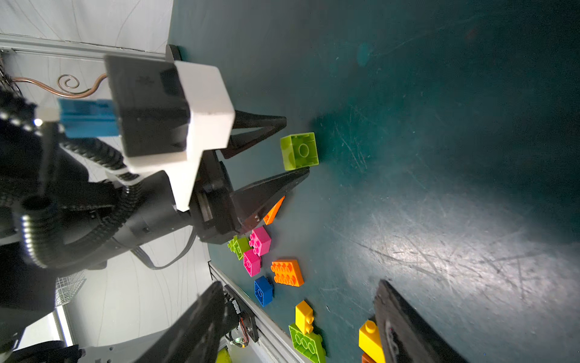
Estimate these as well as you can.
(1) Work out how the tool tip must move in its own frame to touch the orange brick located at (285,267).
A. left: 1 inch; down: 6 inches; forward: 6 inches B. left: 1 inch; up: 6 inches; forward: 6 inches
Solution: A. left: 1 inch; down: 6 inches; forward: 6 inches
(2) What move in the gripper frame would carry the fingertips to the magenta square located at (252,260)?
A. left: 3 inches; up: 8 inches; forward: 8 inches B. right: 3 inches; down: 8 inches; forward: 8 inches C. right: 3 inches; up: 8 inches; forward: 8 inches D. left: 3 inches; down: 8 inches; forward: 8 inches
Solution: D. left: 3 inches; down: 8 inches; forward: 8 inches
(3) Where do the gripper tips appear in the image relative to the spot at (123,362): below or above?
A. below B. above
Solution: B. above
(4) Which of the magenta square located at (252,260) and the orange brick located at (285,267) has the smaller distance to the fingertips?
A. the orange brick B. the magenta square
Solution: A. the orange brick
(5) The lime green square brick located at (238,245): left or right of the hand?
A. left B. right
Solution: A. left
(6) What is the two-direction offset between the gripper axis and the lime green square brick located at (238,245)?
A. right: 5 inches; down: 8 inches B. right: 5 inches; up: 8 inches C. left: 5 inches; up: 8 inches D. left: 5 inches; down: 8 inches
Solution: D. left: 5 inches; down: 8 inches
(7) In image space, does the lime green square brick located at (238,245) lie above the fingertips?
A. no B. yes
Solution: B. yes
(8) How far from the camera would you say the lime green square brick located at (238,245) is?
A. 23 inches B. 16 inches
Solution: B. 16 inches
